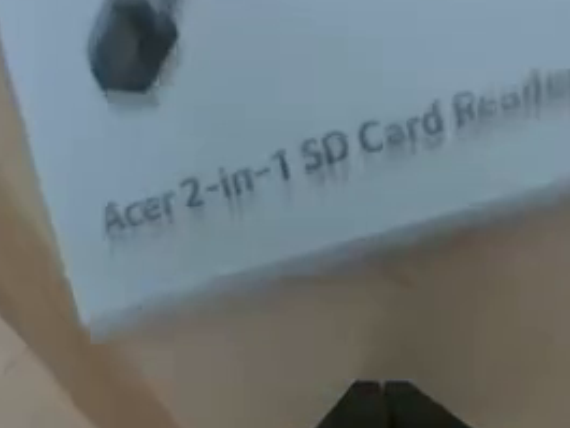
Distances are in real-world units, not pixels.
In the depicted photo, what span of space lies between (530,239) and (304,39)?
44 millimetres

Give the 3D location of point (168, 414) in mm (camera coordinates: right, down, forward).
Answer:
(-18, 32, 110)

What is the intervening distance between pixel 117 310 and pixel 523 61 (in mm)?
64

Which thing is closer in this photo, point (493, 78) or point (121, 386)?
point (493, 78)

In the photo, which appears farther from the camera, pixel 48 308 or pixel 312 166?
pixel 48 308

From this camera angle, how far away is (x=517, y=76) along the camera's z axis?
0.090 m

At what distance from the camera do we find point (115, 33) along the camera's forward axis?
9.8 centimetres

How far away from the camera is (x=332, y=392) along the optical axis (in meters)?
0.106

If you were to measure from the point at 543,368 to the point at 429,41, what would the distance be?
0.050 meters

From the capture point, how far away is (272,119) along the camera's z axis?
3.68 inches

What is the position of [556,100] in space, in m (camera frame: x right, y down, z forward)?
(0.035, -0.014, 0.090)

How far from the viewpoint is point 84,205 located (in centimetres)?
9.8

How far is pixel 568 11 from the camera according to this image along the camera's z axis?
0.090m

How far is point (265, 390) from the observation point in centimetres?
10.8

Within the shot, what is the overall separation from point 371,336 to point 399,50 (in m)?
0.042

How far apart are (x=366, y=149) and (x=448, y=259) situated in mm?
24

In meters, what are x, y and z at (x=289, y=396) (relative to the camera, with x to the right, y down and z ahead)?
(0.001, 0.029, 0.107)

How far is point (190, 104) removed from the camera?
9.6 cm

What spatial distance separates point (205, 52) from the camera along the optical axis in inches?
3.75
